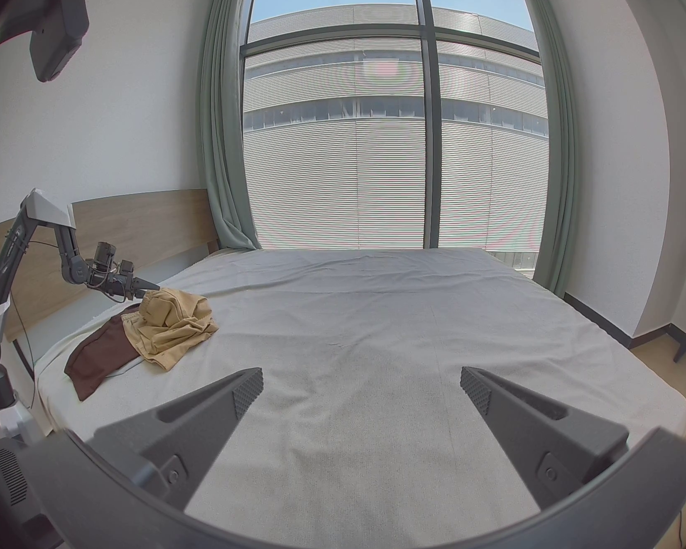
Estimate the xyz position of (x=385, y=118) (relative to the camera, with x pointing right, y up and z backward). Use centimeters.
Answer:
(28.1, 107.9, -125.7)

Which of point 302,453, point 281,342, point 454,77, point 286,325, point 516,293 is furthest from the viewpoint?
point 454,77

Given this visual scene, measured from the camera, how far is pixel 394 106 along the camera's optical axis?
121.9 cm

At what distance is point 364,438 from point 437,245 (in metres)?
1.36

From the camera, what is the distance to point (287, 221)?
1542 mm

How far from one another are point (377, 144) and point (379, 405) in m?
1.50

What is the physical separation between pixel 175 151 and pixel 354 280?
1453mm

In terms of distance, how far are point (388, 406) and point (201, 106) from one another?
1994 millimetres

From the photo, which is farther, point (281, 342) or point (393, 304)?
point (393, 304)

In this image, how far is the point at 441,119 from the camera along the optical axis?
113.7 centimetres

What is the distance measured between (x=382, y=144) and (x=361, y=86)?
1.525 ft

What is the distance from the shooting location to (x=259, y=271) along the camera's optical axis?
3.569 feet

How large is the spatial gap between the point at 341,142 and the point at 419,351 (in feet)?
4.62

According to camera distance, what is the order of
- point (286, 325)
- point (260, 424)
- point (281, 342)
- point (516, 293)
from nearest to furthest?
point (260, 424) → point (281, 342) → point (286, 325) → point (516, 293)

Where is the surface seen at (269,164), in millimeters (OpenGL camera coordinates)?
(-545, 784, -1407)

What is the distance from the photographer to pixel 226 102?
1.13 m

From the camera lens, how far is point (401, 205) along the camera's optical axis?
146.2cm

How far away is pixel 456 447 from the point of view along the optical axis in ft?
0.84

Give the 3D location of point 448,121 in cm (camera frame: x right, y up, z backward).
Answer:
(70.0, 103.2, -113.4)

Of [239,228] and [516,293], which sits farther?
[239,228]

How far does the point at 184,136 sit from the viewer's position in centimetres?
114.5

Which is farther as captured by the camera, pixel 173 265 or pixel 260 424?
pixel 173 265

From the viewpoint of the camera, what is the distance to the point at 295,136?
4.383 ft
